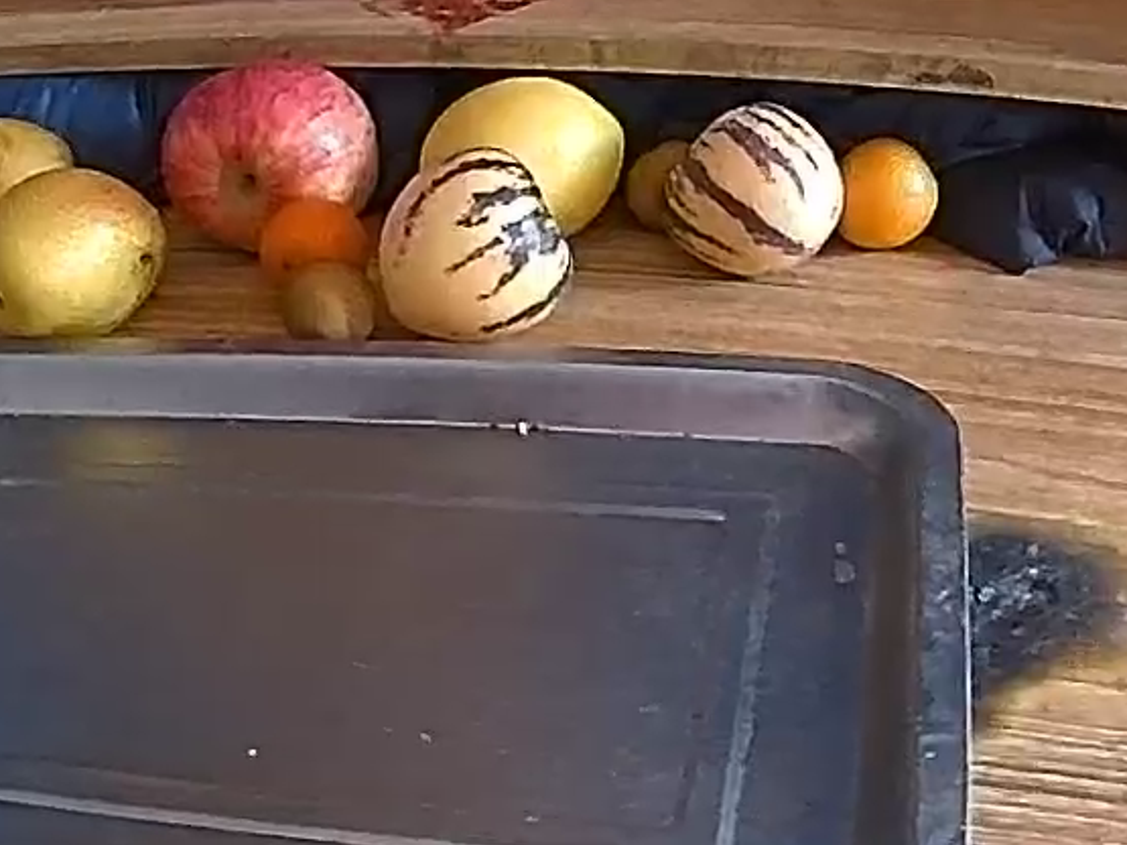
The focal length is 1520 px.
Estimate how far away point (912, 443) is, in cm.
35.1
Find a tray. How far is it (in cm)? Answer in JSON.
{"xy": [409, 671], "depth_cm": 32.7}
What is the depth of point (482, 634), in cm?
33.2
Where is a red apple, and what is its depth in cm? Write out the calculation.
Pixel: (252, 141)
Edges: (165, 190), (367, 109)
Span in pixels = sqrt((367 - 165)^2 + (190 - 109)^2) = 218 px
Actual span: about 6.9 cm
Distance from the camera = focal length * actual span / span in pixels = 1520 * 6.9 / 218 = 48.1 cm
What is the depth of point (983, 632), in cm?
31.6
